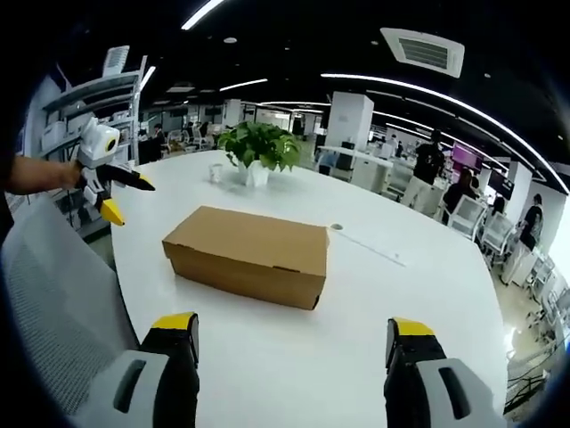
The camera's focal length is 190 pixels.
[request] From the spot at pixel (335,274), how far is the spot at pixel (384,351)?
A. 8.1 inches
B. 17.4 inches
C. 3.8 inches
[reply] A
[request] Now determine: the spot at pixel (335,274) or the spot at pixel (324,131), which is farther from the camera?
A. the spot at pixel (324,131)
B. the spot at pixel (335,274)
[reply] A
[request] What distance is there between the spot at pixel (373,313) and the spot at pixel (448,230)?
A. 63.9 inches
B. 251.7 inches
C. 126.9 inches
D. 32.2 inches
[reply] D
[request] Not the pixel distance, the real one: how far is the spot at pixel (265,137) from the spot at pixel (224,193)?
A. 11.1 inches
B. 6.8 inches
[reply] A
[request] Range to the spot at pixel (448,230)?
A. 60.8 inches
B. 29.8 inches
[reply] B
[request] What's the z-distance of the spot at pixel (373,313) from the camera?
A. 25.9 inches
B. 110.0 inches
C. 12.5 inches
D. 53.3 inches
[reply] C
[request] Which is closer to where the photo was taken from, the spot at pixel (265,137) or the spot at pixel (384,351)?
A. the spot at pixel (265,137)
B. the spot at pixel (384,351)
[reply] B
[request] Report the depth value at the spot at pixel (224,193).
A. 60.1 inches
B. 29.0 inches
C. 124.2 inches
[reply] B
